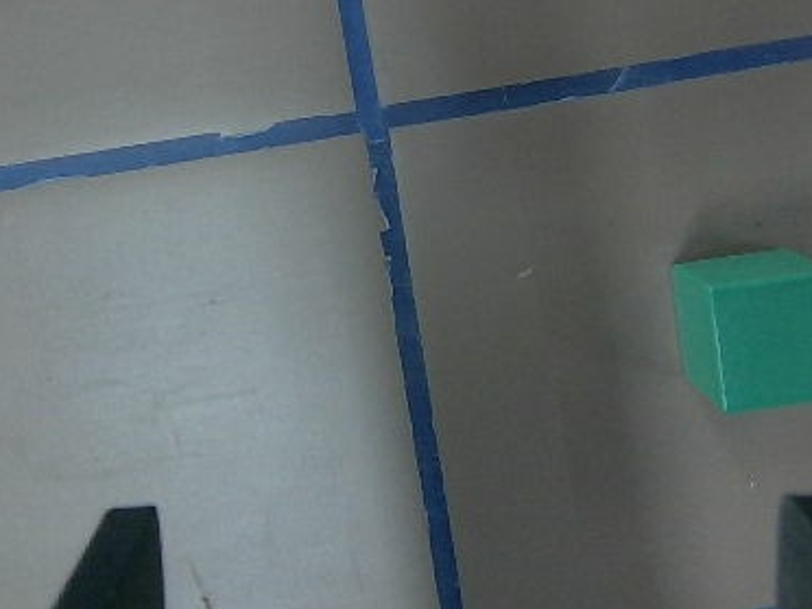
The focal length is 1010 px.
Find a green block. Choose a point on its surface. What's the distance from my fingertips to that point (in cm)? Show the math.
Where the fingertips would meet: at (462, 524), depth: about 16.0 cm
Green block: at (762, 343), depth: about 36.9 cm
Ahead = object depth - fingertip depth = 36.9 - 16.0 = 20.9 cm
Right of the fingertips: about 12.6 cm
Down from the fingertips: about 0.9 cm
Straight-line distance = sqrt(ahead^2 + right^2 + down^2) = sqrt(20.9^2 + 12.6^2 + 0.9^2) = 24.4 cm
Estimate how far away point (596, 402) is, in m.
0.42
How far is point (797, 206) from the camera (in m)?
0.42
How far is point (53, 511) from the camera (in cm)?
42.4
